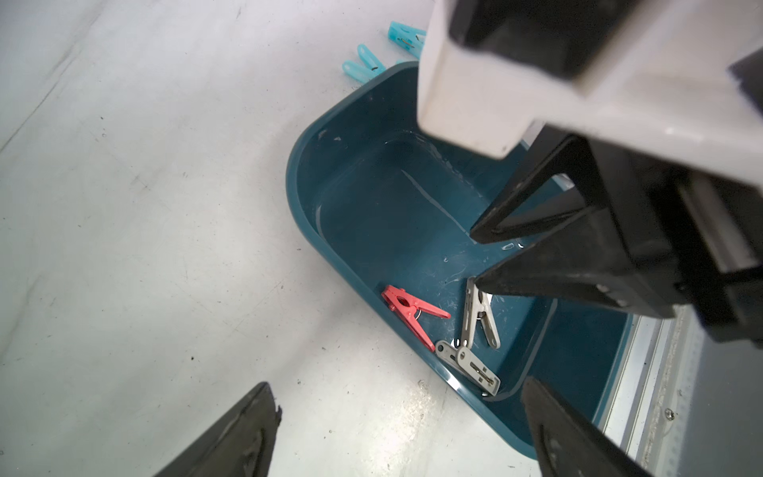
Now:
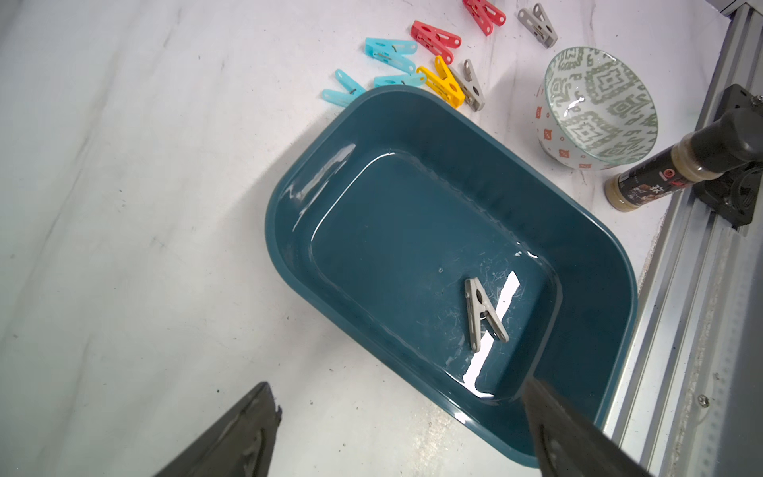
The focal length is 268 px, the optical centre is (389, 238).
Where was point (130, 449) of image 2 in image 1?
[72, 418]
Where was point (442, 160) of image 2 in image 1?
[457, 151]
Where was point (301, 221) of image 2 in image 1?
[313, 185]
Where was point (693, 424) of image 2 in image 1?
[660, 435]
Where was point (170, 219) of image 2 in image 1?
[159, 159]
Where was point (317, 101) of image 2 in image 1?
[336, 72]
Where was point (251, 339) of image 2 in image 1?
[238, 305]
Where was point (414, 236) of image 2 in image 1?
[422, 222]
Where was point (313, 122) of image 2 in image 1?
[329, 90]
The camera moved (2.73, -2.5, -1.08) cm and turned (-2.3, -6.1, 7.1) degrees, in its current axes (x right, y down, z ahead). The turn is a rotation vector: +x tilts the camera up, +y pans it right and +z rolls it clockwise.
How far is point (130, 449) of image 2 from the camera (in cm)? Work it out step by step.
Match in image 1: (72, 418)
Lens distortion: small, but non-square pixels can throw off triangulation
Depth by eye ≈ 16.8 cm
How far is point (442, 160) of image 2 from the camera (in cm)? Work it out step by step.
Match in image 1: (457, 151)
Lens distortion: small
Corrected for the turn = (457, 151) rotated by (2.3, 6.1, -7.1) degrees = (477, 126)
Shift in x = 477 - 442 = 35 px
Pixels from centre = 477 - 389 = 88 px
Depth = (focal length · move right - pixels from centre · move ahead) / shift = (268 · 2.73 - 88 · (-1.08)) / 35 = (731.64 - (-95.04)) / 35 = 826.68 / 35 = 23.6 cm
